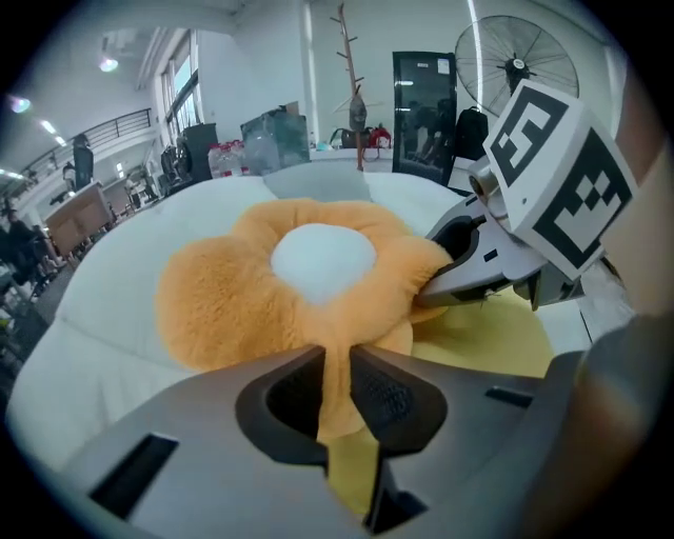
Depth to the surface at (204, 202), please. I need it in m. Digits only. 0.252
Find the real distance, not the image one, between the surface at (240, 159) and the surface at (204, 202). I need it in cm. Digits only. 194.3
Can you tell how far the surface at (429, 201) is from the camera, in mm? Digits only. 325
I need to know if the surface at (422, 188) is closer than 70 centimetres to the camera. Yes.
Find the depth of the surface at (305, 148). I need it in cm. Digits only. 160.3
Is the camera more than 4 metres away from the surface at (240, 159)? No.
